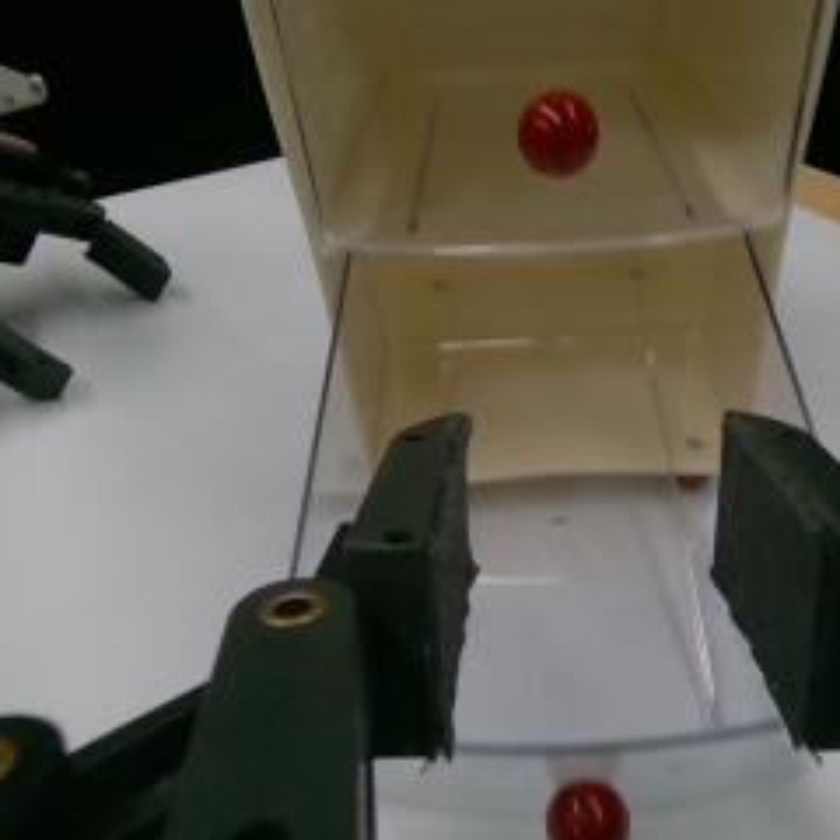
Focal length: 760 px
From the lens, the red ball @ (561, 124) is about 16 cm away.
